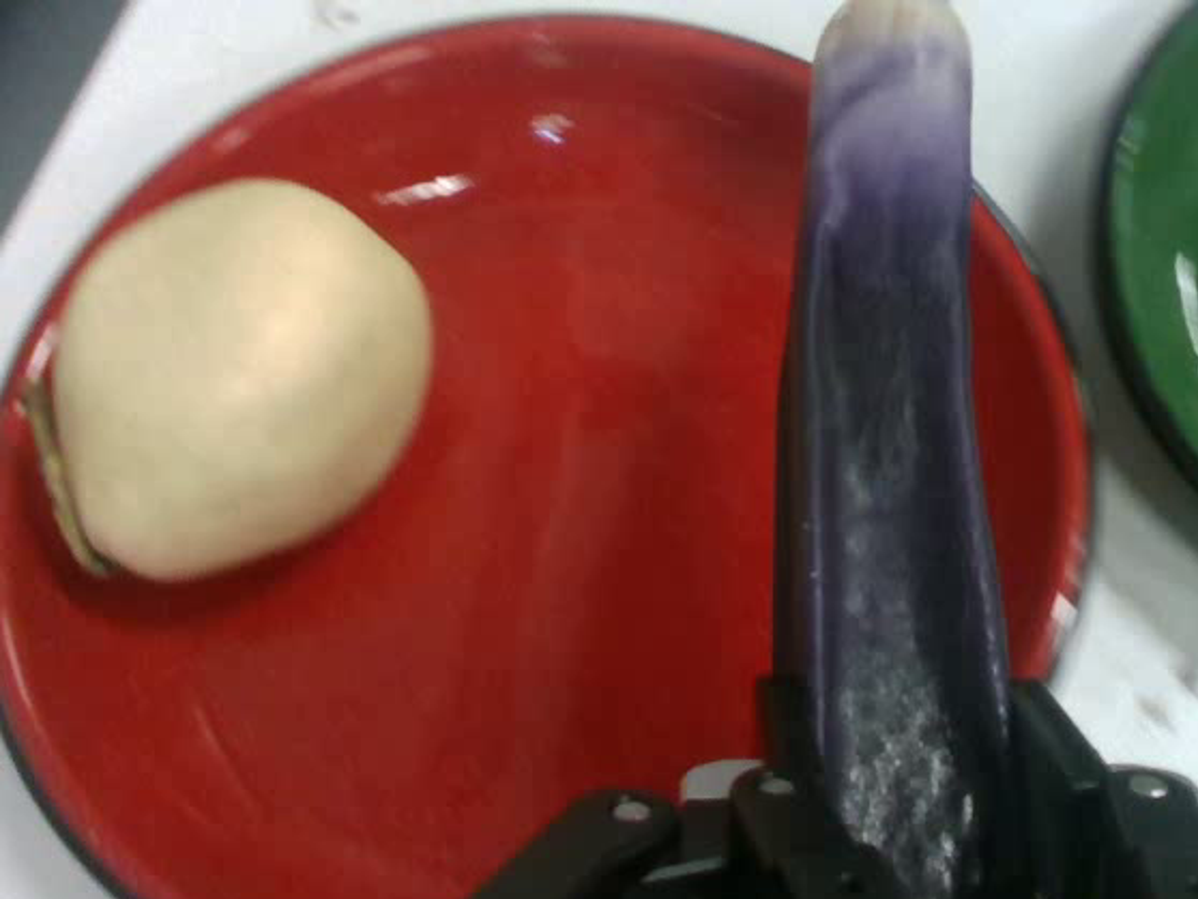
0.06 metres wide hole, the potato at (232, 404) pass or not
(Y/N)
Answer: N
